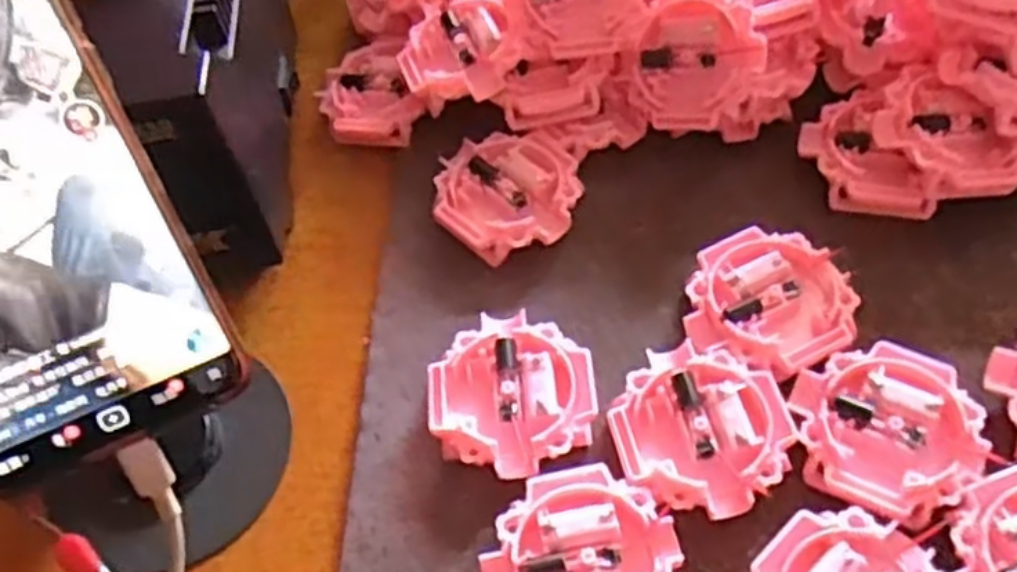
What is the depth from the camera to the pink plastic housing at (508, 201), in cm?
34.7
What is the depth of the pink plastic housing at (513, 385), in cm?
29.9
